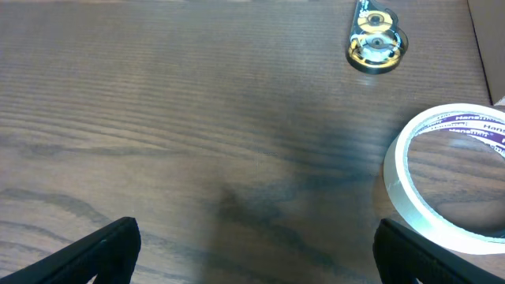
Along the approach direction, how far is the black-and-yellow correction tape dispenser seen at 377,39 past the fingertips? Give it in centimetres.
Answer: 16.0 cm
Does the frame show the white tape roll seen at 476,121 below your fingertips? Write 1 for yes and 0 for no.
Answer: 0
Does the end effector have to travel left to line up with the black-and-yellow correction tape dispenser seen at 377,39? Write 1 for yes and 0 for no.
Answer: 0
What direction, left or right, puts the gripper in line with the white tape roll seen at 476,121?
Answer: Right
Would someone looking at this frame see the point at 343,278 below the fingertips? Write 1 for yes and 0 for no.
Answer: 1
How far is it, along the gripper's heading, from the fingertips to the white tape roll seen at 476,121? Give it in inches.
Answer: 3.4 in
